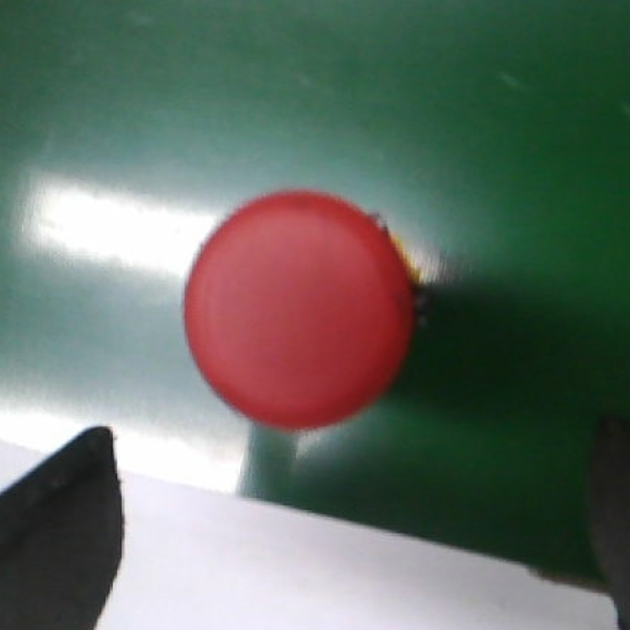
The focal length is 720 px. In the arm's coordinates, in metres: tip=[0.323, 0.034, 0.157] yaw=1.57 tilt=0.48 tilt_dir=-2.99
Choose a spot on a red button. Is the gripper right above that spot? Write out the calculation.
Red button: pixel (299, 301)
Where the gripper would land: (390, 433)
Offset right in the image ≈ -0.007 m
Offset up in the image ≈ 0.026 m
Image right, in the arm's axes = (cos(yaw), sin(yaw)) = (cos(1.57), sin(1.57)) = (0.001, 1.000)
Image up, in the arm's axes = (-sin(yaw), cos(yaw)) = (-1.000, 0.001)
Move = offset right * image right + offset up * image up = -0.007 * (0.001, 1.000) + 0.026 * (-1.000, 0.001) = (-0.026, -0.007) m
Target = tip + move = (0.323, 0.034) + (-0.026, -0.007) = (0.297, 0.027) m
Length of the move = sqrt((-0.026)^2 + (-0.007)^2) = 0.027 m
Lined up (within 0.02 m)? 0.027 >= 0.02, so no
